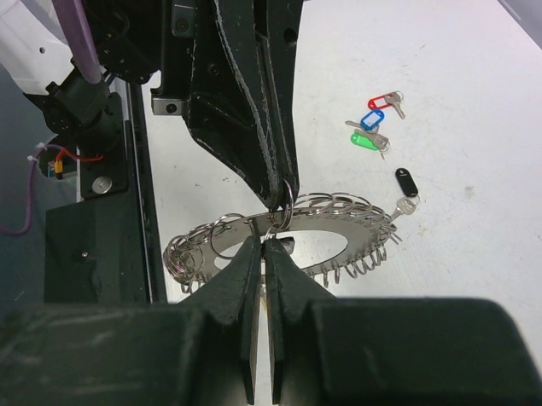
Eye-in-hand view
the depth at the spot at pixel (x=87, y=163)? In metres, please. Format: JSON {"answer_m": 0.512}
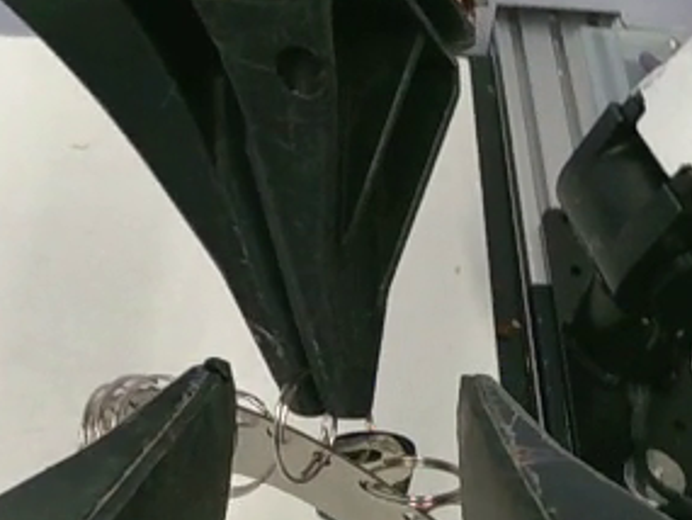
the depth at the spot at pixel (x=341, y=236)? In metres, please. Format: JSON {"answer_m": 0.180}
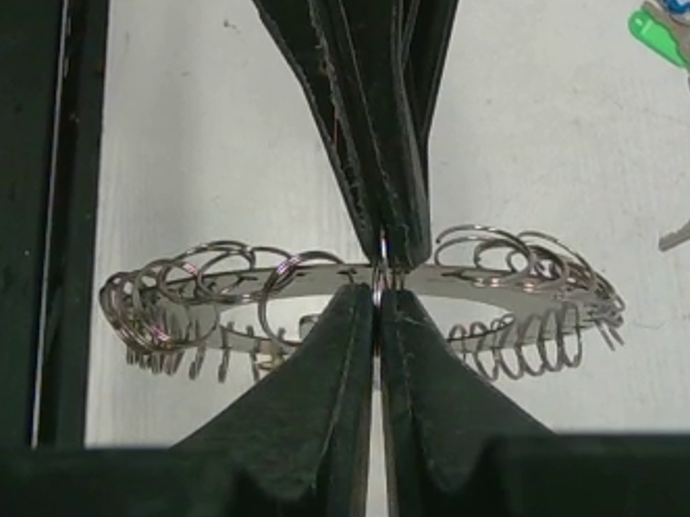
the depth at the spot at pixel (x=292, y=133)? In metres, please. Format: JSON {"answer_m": 0.445}
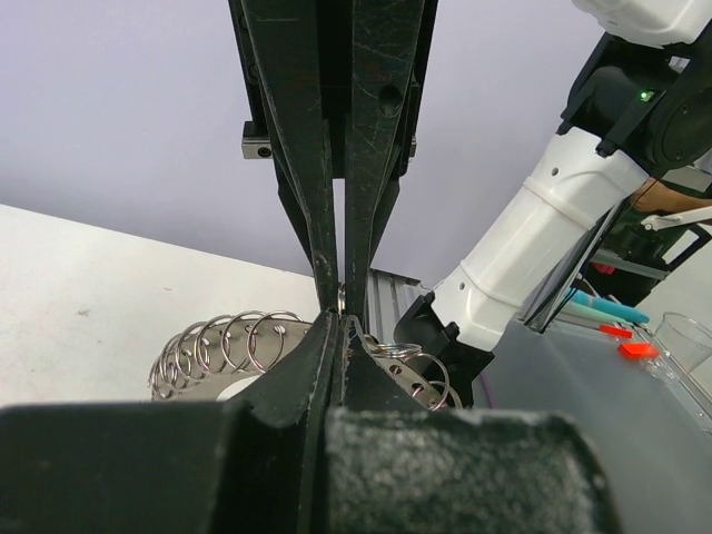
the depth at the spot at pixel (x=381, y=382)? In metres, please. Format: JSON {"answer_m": 0.087}
